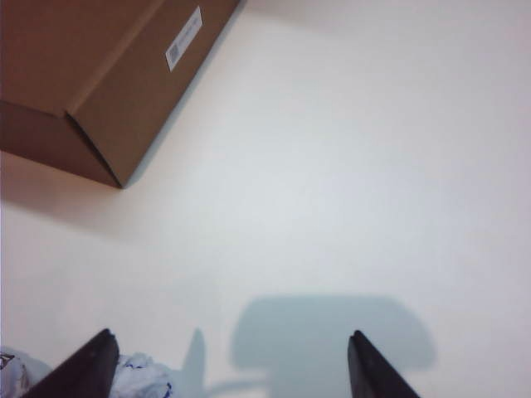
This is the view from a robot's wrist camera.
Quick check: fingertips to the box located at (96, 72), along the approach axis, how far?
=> 102 millimetres
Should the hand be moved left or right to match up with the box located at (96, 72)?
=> Left
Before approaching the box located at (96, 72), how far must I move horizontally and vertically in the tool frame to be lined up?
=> Left: 67 millimetres, up: 43 millimetres
